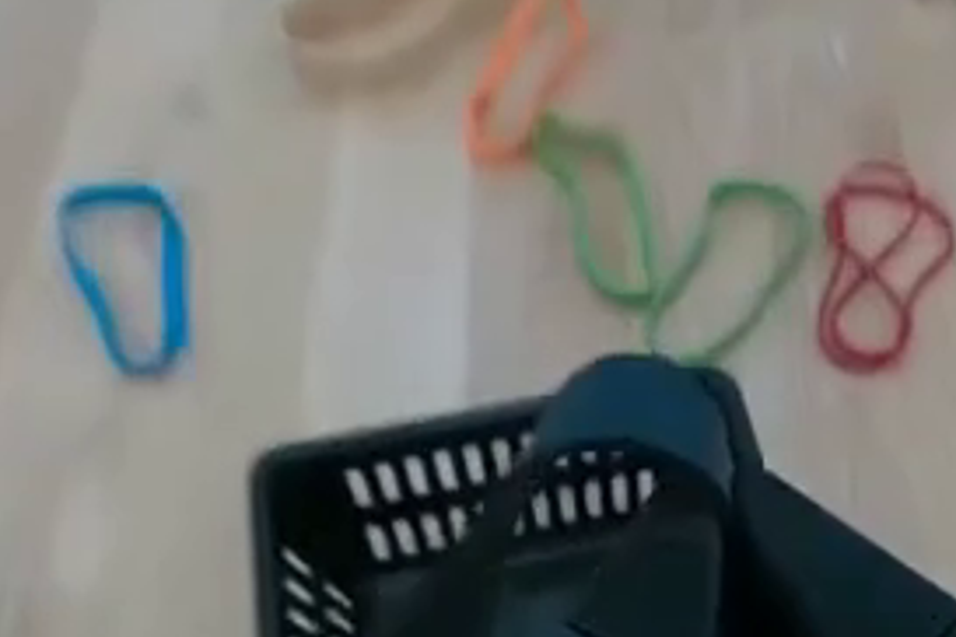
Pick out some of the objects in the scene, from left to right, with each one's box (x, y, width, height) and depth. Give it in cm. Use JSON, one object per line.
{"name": "green rubber band", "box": [529, 112, 129, 196], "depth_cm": 36.2}
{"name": "red rubber band", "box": [816, 161, 140, 213], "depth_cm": 33.5}

